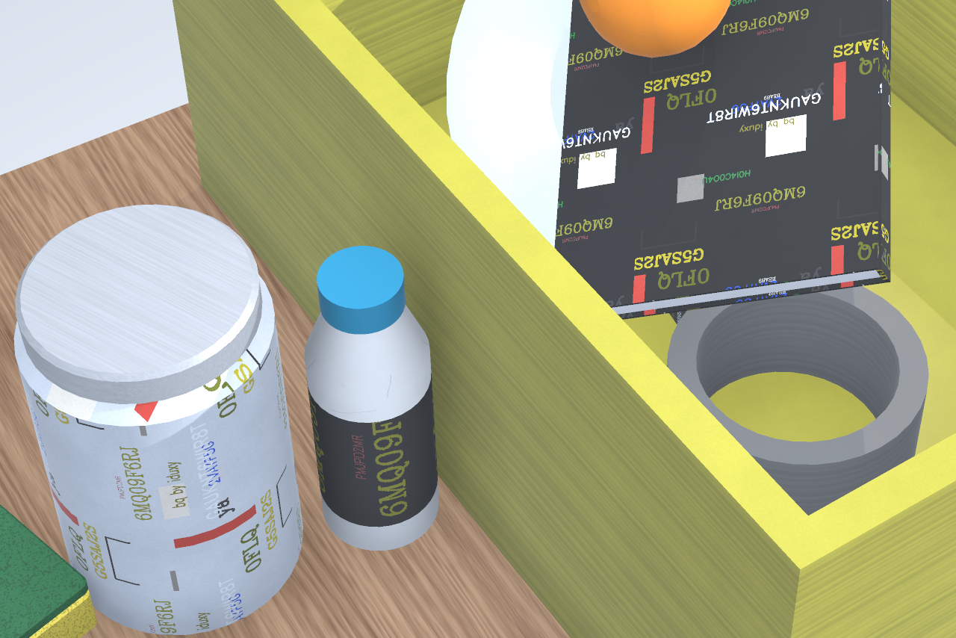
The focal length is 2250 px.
Question: how far away is the spot at pixel (522, 13) from the camera in this shot
(in centimetres) Roughly is fine.
Answer: 94 cm.

Question: how far away is the jar at (161, 416) from the camera in this shot
(in centimetres) Roughly is fine.
Answer: 74 cm.

Question: how far away is the bottle at (371, 403) from the camera in this shot
(in centimetres) Roughly is fine.
Answer: 79 cm.

Question: how far away is the spot at pixel (375, 246) from the camera in this shot
(in centimetres) Roughly is fine.
Answer: 83 cm.

Question: how far away is the spot at pixel (535, 29) from the camera in this shot
(in centimetres) Roughly is fine.
Answer: 94 cm.

Question: how far away is the spot at pixel (838, 269) from the camera in this shot
(in centimetres) Roughly is fine.
Answer: 79 cm.

Question: How far from the camera would you say the spot at pixel (211, 146) is? (in centimetres) Roughly is fine.
Answer: 95 cm.

